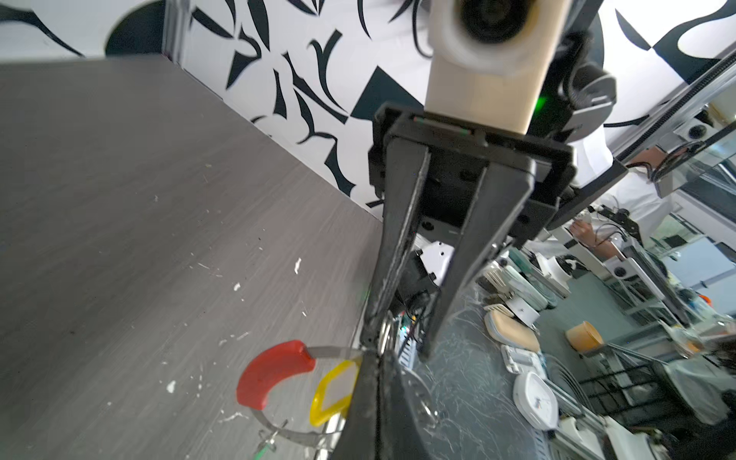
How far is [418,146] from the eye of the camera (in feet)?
0.392

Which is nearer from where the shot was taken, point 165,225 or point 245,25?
point 165,225

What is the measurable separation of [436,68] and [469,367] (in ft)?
2.037

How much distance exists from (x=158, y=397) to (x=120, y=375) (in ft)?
0.148

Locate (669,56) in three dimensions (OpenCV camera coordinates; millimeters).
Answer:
(564, -296, 493)

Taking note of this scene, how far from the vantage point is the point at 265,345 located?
375 mm

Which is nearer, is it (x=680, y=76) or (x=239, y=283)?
(x=239, y=283)

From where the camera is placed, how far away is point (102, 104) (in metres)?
0.466

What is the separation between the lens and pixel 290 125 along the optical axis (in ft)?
2.400

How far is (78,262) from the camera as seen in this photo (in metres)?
0.314

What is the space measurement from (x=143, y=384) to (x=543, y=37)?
427 millimetres

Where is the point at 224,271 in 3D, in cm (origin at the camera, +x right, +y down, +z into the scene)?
(-24.2, 7.6, 40.6)

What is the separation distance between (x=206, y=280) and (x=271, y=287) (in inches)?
3.69

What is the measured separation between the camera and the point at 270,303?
1.363ft

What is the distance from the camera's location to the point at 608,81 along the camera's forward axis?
188 mm

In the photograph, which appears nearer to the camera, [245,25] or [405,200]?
[405,200]

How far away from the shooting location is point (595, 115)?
7.77 inches
